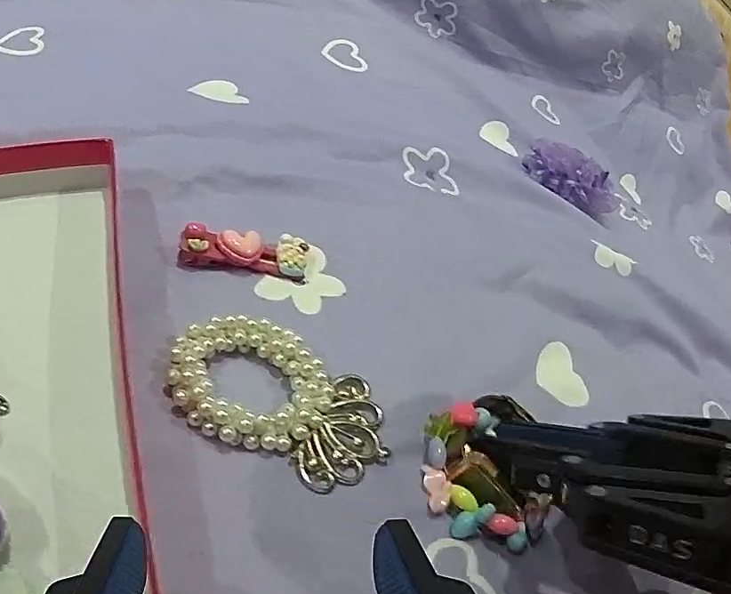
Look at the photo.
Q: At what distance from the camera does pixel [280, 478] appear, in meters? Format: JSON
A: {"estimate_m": 0.181}
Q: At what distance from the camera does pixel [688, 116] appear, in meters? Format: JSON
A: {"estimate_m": 0.671}
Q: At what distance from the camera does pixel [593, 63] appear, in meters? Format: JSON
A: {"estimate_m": 0.570}
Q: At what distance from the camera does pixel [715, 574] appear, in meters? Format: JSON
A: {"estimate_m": 0.118}
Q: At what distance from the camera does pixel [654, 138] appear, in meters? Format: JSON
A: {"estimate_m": 0.624}
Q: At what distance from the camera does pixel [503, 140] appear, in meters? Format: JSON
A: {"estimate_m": 0.460}
